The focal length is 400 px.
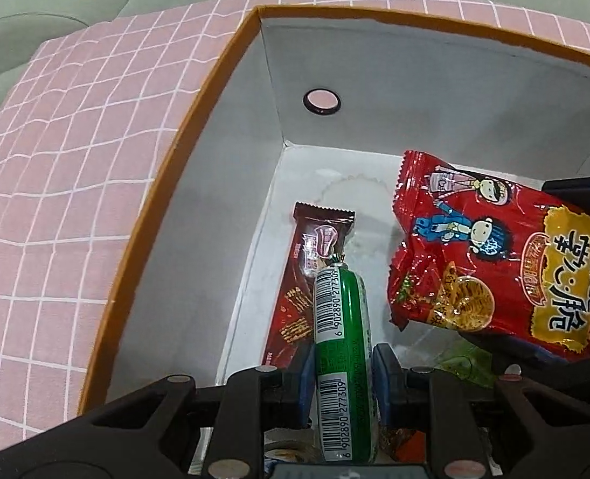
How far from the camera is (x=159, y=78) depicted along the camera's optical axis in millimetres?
340

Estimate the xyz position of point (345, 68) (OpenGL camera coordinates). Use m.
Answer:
(0.026, 0.096, -0.210)

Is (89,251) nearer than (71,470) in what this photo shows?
No

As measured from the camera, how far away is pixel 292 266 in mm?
223

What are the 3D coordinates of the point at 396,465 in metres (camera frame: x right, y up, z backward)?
(0.016, -0.038, -0.059)

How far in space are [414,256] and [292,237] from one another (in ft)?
0.311

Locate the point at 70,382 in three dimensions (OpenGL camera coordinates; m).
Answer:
(-0.148, -0.089, -0.219)

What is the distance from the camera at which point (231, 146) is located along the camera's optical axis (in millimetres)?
193

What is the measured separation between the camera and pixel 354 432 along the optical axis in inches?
4.83

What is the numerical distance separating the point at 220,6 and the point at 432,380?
0.449m

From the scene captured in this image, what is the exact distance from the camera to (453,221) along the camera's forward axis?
151mm

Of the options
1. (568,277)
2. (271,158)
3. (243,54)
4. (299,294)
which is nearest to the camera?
(568,277)

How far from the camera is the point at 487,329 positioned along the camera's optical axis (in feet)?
0.430

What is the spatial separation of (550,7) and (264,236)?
0.451 meters

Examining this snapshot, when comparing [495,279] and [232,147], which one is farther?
[232,147]

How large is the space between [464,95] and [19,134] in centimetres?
41.8

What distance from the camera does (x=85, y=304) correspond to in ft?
0.795

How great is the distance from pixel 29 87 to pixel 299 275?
1.400 ft

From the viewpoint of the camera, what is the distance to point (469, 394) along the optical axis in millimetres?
85

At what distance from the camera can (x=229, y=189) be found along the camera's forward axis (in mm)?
200

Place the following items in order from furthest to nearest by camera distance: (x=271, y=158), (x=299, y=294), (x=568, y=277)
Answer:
(x=271, y=158)
(x=299, y=294)
(x=568, y=277)

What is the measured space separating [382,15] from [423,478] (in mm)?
192

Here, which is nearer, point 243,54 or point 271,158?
point 243,54
